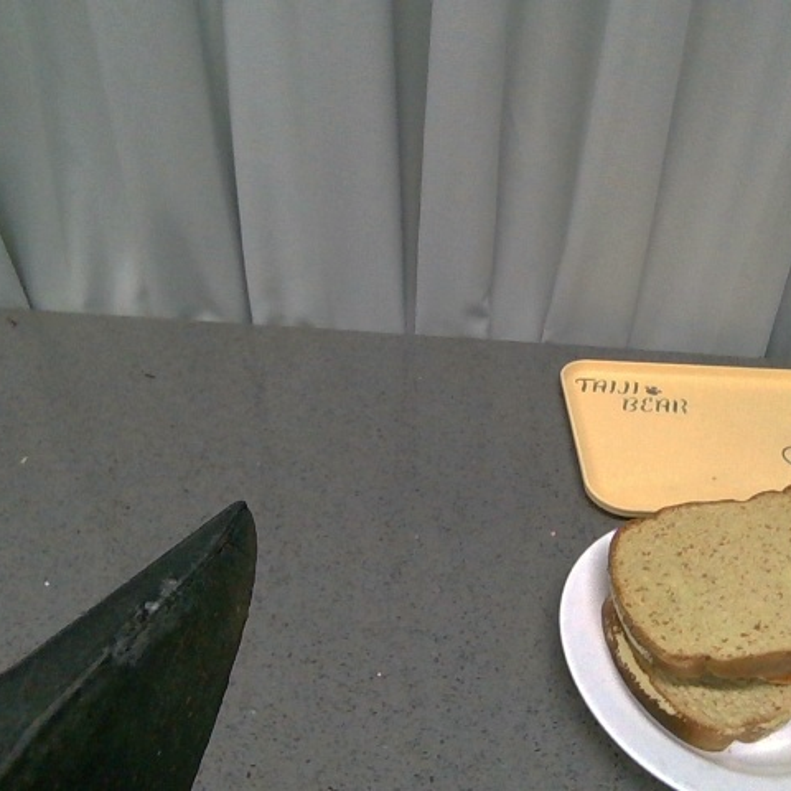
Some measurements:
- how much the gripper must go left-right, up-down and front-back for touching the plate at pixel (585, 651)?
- The fingertips need to go 2.4 inches to the right, 9.4 inches down and 6.9 inches forward.
